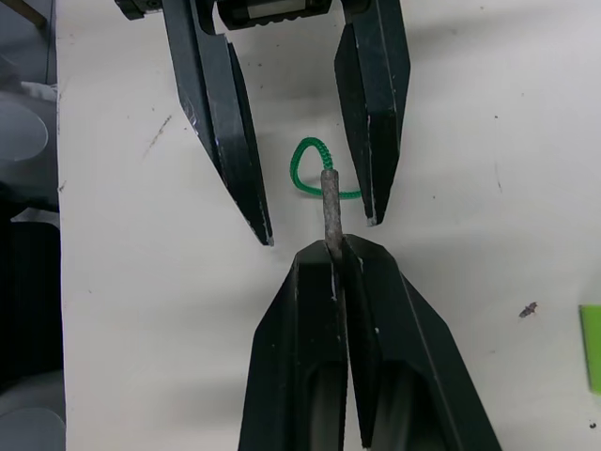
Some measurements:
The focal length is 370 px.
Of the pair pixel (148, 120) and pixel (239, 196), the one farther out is pixel (148, 120).
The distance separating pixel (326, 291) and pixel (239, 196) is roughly 4.0 cm.
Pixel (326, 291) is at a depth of 7.1 cm.
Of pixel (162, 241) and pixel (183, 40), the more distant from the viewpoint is pixel (162, 241).
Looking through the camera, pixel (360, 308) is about 7.2 cm away.
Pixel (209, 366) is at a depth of 12.5 cm.
